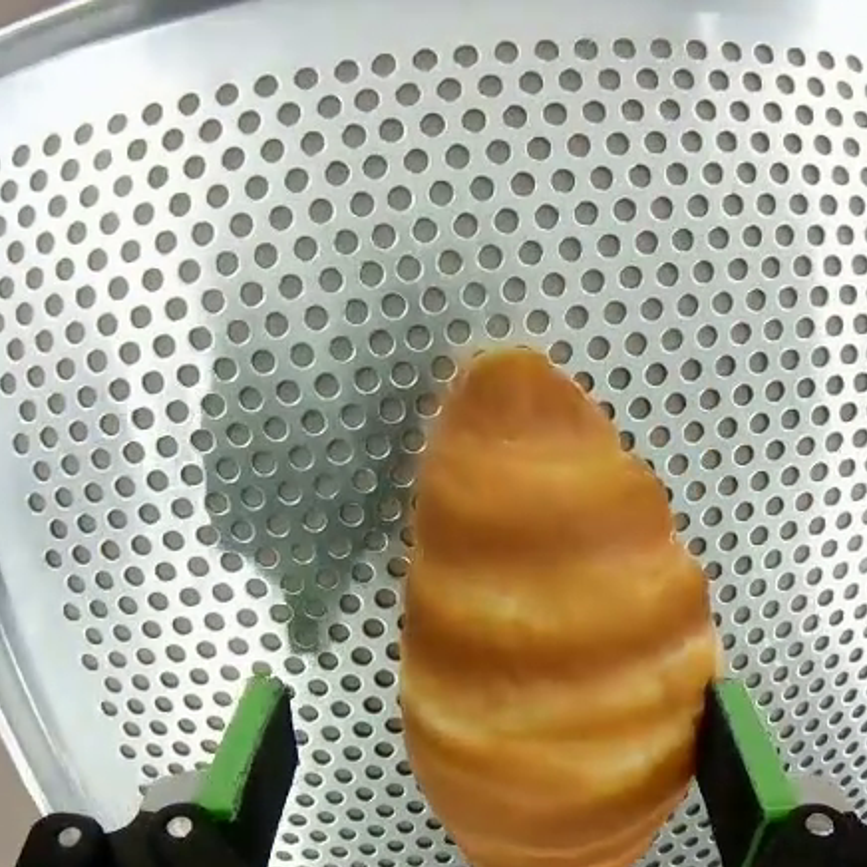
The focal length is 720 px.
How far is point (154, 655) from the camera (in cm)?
15.6
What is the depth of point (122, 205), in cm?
12.5
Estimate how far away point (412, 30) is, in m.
0.121
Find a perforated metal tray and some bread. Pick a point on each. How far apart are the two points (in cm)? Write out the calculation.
Perforated metal tray: pixel (189, 249), depth ≈ 13.0 cm
Bread: pixel (557, 647), depth ≈ 11.8 cm
Gap across the image ≈ 10.3 cm
Depth gap = 13.0 − 11.8 = 1.2 cm
Straight-line distance = √(gap across the image² + depth gap²) = √(10.3² + 1.2²) = 10.4 cm
